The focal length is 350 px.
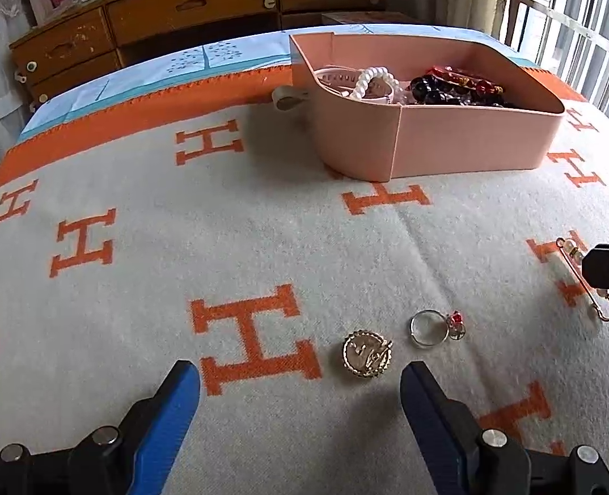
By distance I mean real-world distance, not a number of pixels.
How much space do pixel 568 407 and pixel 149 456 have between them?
15.9 cm

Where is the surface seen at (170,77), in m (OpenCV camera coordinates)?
(-0.138, -0.182, 0.317)

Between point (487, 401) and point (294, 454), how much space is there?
78 mm

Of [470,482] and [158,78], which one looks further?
[158,78]

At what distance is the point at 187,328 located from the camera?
140 mm

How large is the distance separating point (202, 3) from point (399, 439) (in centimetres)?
108.6

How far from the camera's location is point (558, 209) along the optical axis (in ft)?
0.584

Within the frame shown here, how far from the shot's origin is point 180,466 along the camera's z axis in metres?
0.104

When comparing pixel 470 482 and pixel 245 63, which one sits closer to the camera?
pixel 470 482

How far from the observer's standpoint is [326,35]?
9.25 inches

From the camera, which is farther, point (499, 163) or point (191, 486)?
point (499, 163)

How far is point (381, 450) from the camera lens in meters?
0.106

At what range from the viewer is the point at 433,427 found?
0.082m

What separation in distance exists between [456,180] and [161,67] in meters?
0.342

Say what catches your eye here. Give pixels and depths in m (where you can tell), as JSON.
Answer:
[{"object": "gold pearl pin brooch", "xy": [598, 298]}, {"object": "round gold brooch", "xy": [366, 353], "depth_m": 0.127}, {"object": "red stone", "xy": [436, 327], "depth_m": 0.135}, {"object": "wooden dresser", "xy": [195, 7], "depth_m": 0.798}, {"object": "pink jewelry box", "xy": [433, 143], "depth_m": 0.177}]

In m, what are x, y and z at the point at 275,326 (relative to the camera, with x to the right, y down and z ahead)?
(-0.012, 0.032, 0.139)

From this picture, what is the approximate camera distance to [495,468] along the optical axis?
0.058 m

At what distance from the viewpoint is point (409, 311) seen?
14.1cm
